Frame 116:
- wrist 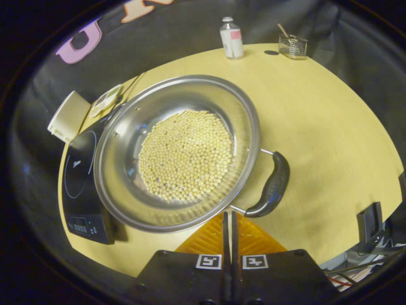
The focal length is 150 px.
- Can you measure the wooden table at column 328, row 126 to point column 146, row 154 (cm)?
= 36.1
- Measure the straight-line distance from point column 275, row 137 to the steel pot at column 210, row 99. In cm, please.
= 14.0
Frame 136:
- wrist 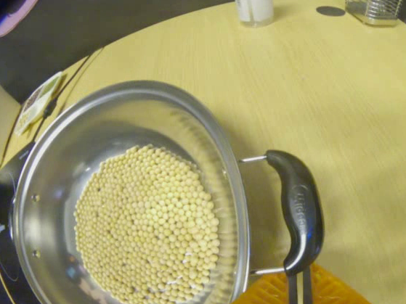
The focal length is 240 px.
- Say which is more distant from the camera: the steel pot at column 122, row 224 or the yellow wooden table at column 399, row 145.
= steel pot
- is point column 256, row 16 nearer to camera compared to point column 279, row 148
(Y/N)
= N
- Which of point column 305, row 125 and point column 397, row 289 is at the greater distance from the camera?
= point column 305, row 125
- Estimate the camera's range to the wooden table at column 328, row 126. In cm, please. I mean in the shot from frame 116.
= 19.5
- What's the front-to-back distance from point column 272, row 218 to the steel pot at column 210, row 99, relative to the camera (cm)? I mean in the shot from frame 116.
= 8.4
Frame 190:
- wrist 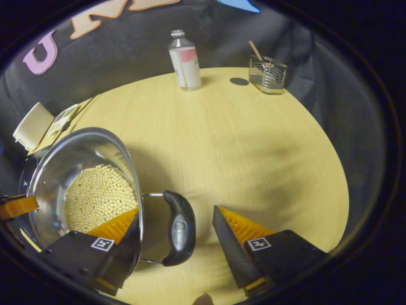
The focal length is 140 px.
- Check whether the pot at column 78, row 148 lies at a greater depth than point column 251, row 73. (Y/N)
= N
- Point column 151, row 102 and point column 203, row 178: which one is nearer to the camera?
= point column 203, row 178
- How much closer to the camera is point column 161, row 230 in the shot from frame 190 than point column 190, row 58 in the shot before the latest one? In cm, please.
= 19.6
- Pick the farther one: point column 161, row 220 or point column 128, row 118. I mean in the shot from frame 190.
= point column 128, row 118
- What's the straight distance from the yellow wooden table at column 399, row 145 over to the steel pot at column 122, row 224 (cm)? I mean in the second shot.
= 31.2
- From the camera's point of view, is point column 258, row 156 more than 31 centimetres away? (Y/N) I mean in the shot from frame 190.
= N
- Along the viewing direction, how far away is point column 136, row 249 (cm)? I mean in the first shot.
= 19.6
